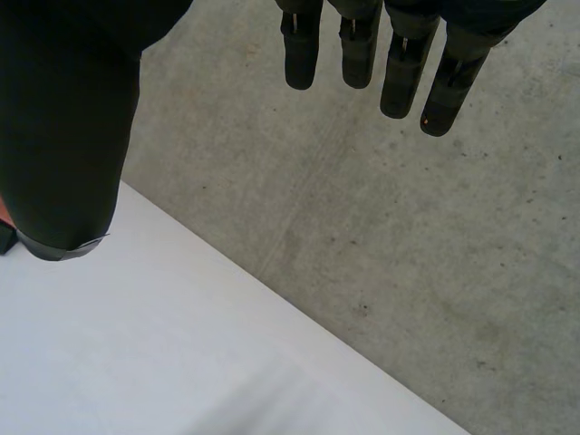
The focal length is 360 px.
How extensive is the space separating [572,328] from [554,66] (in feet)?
1.305

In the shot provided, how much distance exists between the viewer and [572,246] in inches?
20.80

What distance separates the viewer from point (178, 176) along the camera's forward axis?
0.822 metres

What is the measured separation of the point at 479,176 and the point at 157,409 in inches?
21.97

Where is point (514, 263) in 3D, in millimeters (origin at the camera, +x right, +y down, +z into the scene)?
(358, 77, 557)

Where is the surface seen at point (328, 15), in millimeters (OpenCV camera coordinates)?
(81, -386, 689)

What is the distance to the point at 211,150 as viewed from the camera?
788 millimetres

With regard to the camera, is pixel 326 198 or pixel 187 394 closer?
pixel 187 394

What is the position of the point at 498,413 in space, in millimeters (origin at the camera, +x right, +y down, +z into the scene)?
(337, 316, 561)

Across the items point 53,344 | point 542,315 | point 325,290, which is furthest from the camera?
point 325,290

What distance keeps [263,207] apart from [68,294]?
404 mm

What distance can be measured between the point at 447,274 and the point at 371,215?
16.1 centimetres

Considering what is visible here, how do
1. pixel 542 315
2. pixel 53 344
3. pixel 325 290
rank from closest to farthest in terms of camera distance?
1. pixel 53 344
2. pixel 542 315
3. pixel 325 290

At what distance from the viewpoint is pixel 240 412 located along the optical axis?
364 mm

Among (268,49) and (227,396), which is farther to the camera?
(268,49)

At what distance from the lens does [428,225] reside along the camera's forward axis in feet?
1.998

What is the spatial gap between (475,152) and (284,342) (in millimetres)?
434

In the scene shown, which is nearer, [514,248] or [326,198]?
[514,248]

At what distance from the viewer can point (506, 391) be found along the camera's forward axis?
0.558 m

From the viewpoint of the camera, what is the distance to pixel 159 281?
0.524m

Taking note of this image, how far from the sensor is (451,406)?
0.587 metres

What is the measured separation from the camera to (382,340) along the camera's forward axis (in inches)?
24.96

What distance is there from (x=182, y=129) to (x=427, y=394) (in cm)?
72.7
